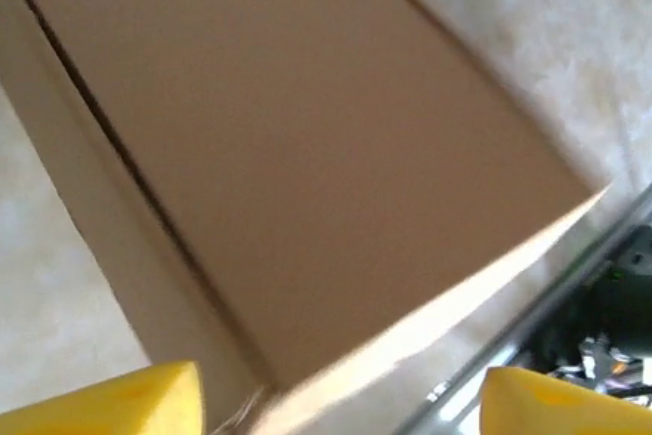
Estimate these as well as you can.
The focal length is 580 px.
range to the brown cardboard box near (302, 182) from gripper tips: 7.2 cm
